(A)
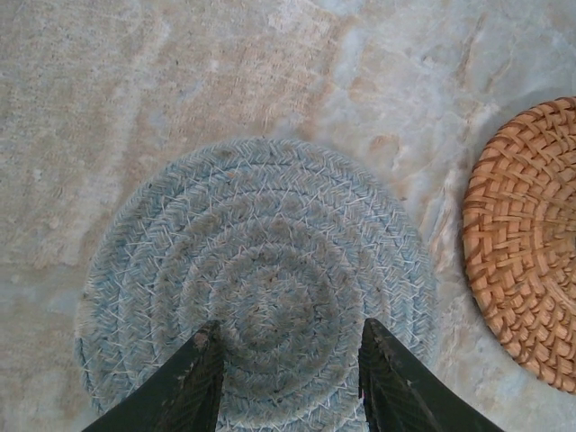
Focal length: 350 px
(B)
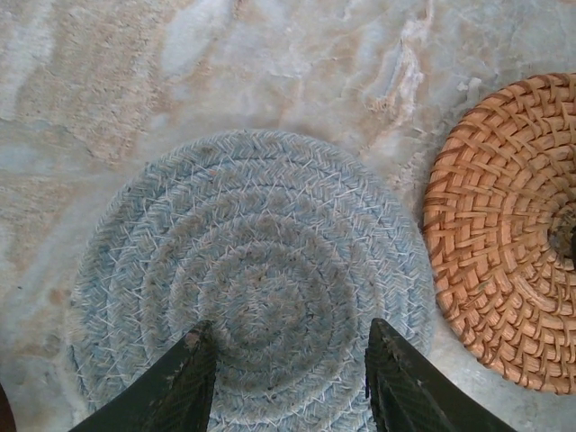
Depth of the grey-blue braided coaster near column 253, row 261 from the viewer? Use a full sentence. From where the picture was taken, the grey-blue braided coaster near column 253, row 261 is about 10 centimetres away.
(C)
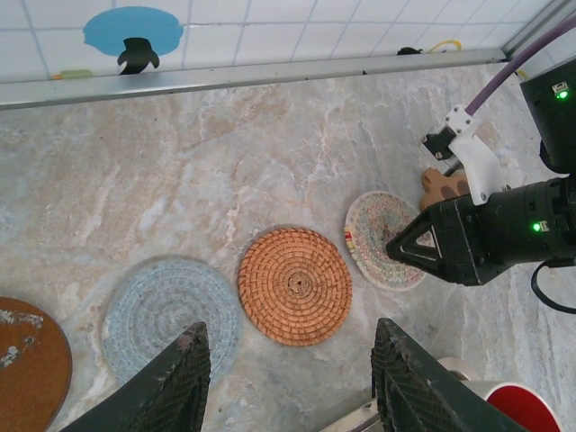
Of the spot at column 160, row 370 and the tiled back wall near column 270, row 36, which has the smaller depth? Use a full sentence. In the depth comparison of the spot at column 160, row 370 and the tiled back wall near column 270, row 36, the closer one is the spot at column 160, row 370.
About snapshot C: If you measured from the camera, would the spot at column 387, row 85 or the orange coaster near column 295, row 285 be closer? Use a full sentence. Weighing the spot at column 387, row 85 against the orange coaster near column 295, row 285 for camera distance, the nearer is the orange coaster near column 295, row 285.
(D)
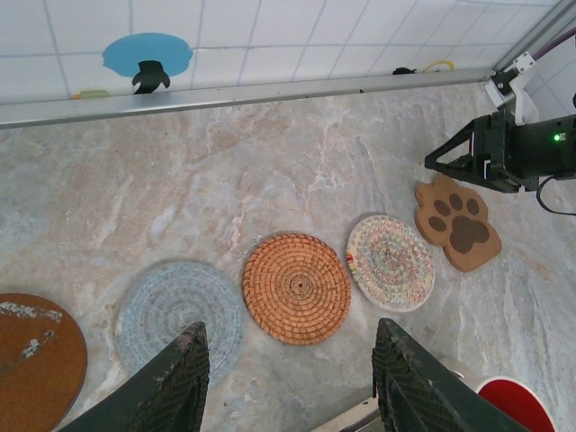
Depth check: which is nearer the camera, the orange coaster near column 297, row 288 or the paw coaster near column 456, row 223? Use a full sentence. Of the paw coaster near column 456, row 223 and the orange coaster near column 297, row 288, the one nearer the lens is the orange coaster.
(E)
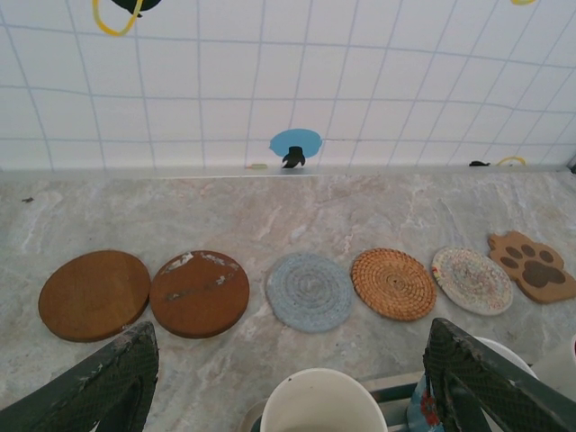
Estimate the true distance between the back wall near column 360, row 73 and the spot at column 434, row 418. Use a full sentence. The spot at column 434, row 418 lies at a distance from the back wall near column 360, row 73 of about 46 centimetres.
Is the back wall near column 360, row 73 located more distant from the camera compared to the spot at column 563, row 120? No
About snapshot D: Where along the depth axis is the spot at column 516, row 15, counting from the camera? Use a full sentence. From where the picture was taken, the spot at column 516, row 15 is about 55 centimetres away.
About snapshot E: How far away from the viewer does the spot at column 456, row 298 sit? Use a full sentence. The spot at column 456, row 298 appears at a camera distance of 43 centimetres.
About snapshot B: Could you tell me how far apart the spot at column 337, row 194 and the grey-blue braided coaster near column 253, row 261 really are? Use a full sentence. distance from the spot at column 337, row 194 to the grey-blue braided coaster near column 253, row 261 is roughly 3 centimetres
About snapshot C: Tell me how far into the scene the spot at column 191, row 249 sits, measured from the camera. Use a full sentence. The spot at column 191, row 249 has a depth from the camera of 30 centimetres.
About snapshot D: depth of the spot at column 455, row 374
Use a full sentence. The estimated depth of the spot at column 455, row 374 from the camera is 34 centimetres.
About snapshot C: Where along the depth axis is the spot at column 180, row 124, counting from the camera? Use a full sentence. The spot at column 180, row 124 sits 35 centimetres from the camera.
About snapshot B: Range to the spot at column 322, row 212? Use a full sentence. Measured from the camera, the spot at column 322, row 212 is 10 centimetres away.
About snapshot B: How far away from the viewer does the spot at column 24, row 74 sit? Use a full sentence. The camera depth at the spot at column 24, row 74 is 10 centimetres.
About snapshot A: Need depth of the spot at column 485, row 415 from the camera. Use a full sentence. The camera is separated from the spot at column 485, row 415 by 12 centimetres.
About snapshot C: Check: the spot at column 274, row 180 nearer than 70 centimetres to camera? Yes
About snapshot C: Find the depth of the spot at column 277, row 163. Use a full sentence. The distance from the camera to the spot at column 277, row 163 comes out to 36 centimetres.
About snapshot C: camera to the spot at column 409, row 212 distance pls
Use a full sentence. The image puts the spot at column 409, row 212 at a depth of 39 centimetres.
